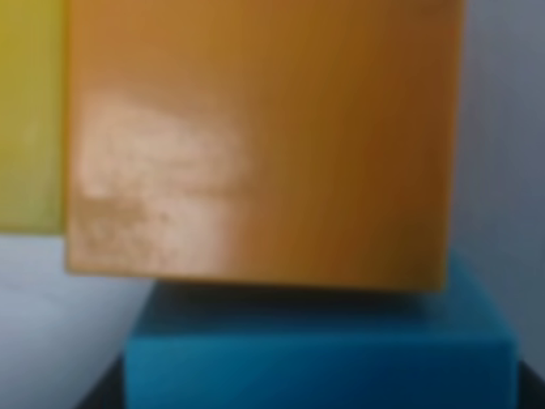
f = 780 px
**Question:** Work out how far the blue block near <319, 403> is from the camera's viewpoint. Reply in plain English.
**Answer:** It's 9.4 centimeters away.

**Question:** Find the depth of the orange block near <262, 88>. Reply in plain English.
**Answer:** About 8.8 centimeters.

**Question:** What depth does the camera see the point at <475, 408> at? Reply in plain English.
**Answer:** Somewhere near 9.4 centimeters.

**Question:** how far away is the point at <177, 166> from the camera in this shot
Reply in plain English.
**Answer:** 9.0 centimeters from the camera.

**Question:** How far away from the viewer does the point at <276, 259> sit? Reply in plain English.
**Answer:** That's 9.1 centimeters.

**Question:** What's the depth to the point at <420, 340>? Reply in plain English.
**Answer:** About 9.2 centimeters from the camera.

